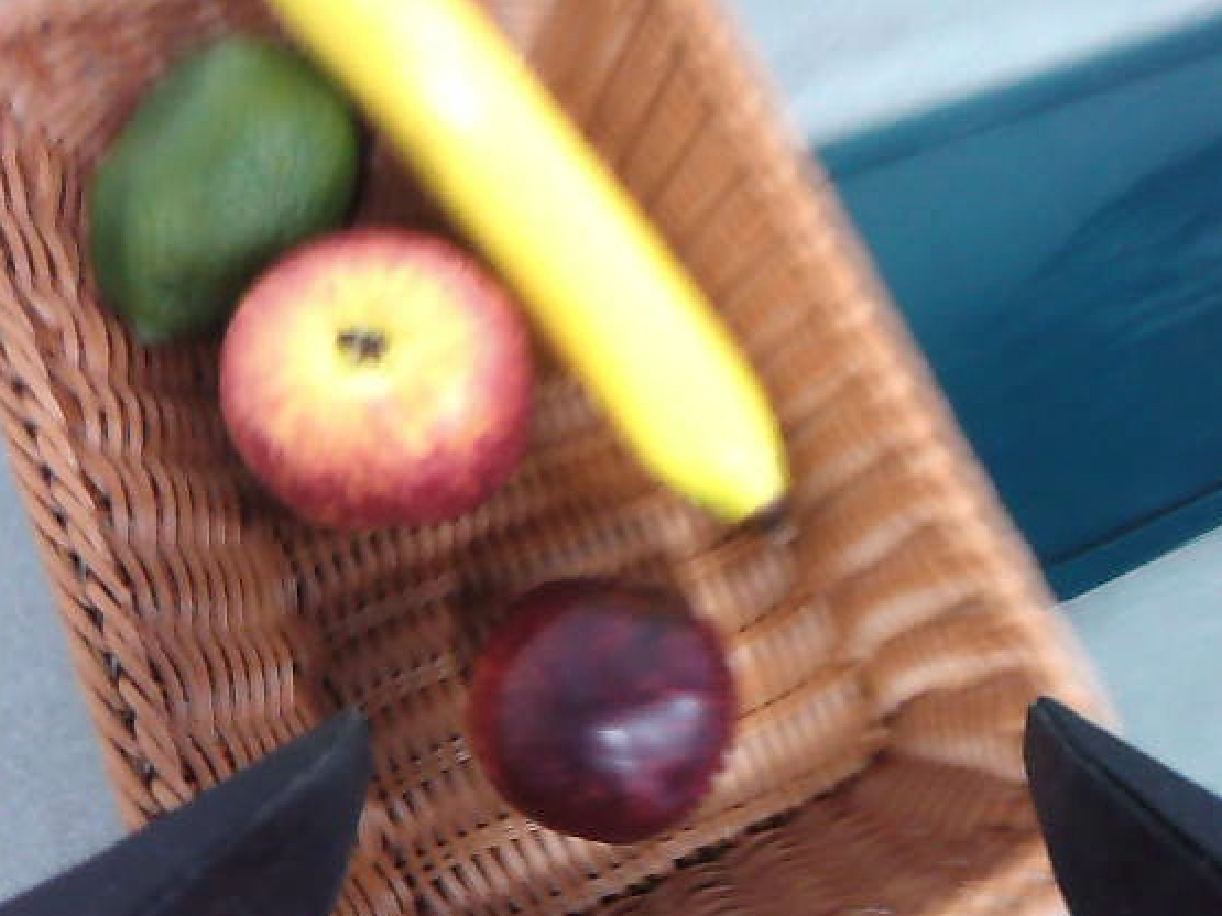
<question>How wide is the red-yellow apple, for grasping purposes (millimetres)? Format: JSON</question>
<answer>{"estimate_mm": 69}</answer>
<question>Say which is more distant from the camera: the red-yellow apple or the yellow banana. Format: JSON</question>
<answer>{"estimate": "yellow banana"}</answer>
<question>The green avocado-like fruit at (x=219, y=172) from the red-yellow apple at (x=379, y=373), distance (millimetres)? Format: JSON</question>
<answer>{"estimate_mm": 72}</answer>
